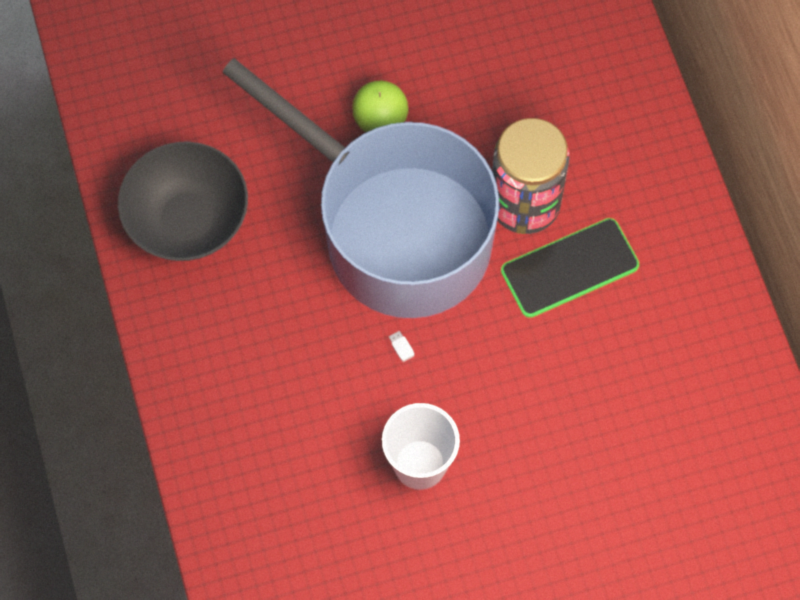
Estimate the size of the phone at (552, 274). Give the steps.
Physical size ≈ 15.1 cm
Endpoints: (512, 292), (627, 242)
Apparent size = √((627 - 512)² + (292 - 242)²) = 125 px
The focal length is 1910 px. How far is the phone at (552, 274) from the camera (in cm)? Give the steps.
Depth = focal length · physical size / apparent size = 1910 · 15.1 / 125 = 230.7 cm
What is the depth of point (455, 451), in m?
2.071
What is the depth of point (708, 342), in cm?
221.7
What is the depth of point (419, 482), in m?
2.101
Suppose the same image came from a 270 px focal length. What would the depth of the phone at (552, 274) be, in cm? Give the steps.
Depth = focal length · physical size / apparent size = 270 · 15.1 / 125 = 32.6 cm
